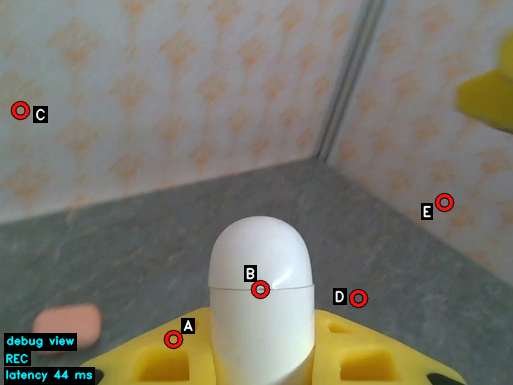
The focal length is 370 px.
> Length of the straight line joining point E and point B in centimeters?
75.0
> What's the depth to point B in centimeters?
6.5
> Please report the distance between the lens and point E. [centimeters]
71.6
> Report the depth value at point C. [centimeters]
44.7
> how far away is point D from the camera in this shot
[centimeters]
50.3
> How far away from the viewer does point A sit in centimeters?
7.3
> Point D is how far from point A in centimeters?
47.3
